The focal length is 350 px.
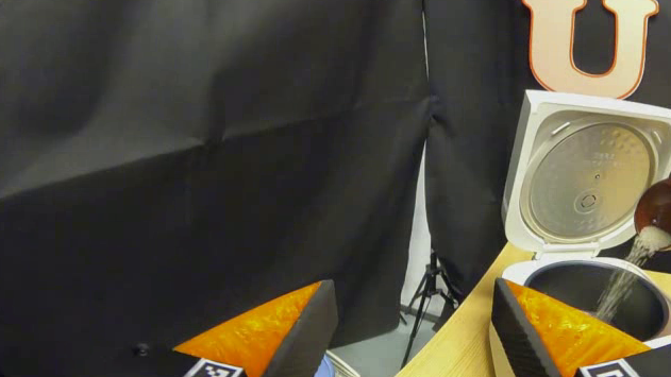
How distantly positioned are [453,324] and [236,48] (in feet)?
1.97

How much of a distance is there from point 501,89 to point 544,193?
0.52 meters

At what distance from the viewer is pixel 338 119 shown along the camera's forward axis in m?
0.67

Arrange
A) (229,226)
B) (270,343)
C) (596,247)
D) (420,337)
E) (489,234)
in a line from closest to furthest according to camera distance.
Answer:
(270,343)
(596,247)
(229,226)
(489,234)
(420,337)

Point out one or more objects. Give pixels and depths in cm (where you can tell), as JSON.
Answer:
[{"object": "wooden spoon", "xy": [670, 209]}, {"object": "dark inner pot", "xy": [592, 287], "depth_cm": 37.4}]

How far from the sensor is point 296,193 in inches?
25.28

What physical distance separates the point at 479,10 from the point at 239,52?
0.64 metres

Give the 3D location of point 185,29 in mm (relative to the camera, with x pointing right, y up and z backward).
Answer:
(-221, 232, -389)

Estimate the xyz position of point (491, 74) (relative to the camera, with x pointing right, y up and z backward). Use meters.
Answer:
(0.397, 0.333, -0.764)

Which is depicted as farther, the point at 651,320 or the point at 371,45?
the point at 371,45

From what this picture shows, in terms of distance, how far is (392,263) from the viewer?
1.10m

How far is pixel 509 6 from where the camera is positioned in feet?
2.16

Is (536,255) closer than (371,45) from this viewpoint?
Yes

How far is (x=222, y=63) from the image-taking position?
447 millimetres

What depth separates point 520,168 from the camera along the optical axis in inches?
13.97

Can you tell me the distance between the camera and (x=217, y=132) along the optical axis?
476mm

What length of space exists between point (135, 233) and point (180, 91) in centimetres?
22.7

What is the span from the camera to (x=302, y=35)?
0.54m
